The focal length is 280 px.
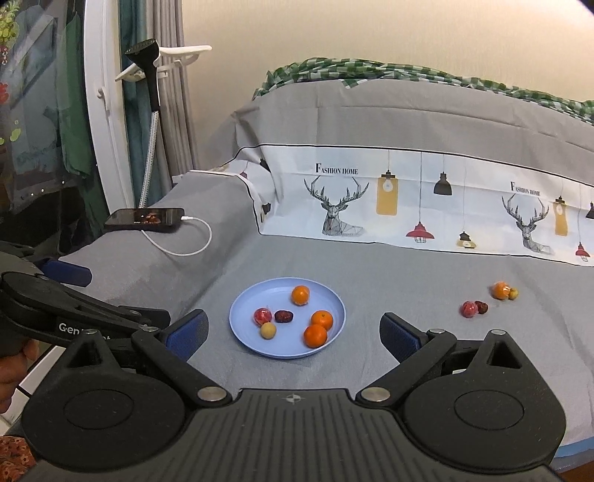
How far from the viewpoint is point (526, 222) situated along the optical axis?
0.631 meters

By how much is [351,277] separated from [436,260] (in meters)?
0.230

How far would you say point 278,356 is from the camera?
1.312 ft

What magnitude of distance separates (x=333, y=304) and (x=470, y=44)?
100.9 centimetres

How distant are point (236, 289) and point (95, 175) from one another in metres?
1.271

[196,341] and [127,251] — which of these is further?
[127,251]

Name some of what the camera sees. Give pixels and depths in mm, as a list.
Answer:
- phone (144, 219): 477 mm
- light blue plate (245, 312): 496 mm
- dark date (284, 316): 471 mm
- red wrapped fruit (469, 309): 442 mm
- small yellow fruit (268, 330): 440 mm

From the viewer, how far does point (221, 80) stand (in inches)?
39.03

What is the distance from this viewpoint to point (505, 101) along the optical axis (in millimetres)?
590

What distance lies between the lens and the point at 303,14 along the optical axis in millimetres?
770

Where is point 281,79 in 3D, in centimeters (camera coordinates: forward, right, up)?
(85.7, -5.0, 60.1)

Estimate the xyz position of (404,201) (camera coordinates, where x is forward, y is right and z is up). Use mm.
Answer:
(757, 318, 138)

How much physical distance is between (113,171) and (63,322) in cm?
122.0

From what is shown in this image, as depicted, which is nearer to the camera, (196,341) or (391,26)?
(196,341)

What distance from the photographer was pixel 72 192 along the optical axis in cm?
127.1

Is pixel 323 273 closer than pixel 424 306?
No

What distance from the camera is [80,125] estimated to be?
3.316 ft

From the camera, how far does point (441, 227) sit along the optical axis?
2.339 ft
